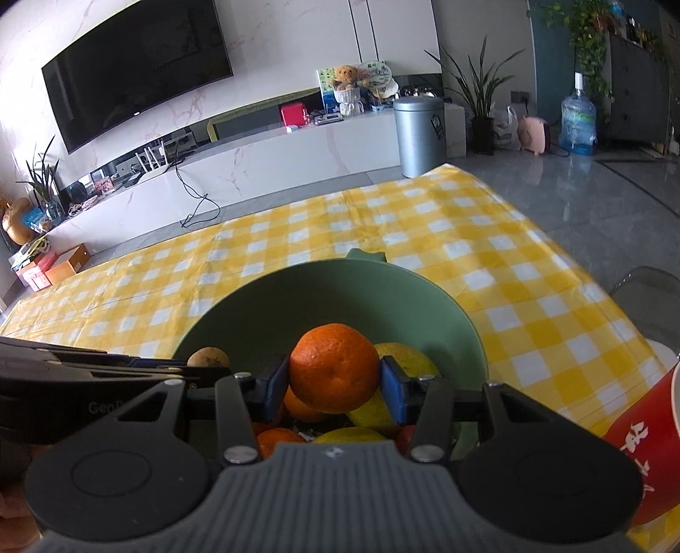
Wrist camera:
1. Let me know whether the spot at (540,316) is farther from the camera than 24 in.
No
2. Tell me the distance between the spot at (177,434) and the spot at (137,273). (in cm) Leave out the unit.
50.1
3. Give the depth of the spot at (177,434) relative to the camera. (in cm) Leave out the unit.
6.4
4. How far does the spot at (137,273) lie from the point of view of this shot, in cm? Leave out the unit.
46.3
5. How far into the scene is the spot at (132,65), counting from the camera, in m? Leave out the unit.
1.176
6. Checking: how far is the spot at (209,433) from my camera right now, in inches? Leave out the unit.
6.7
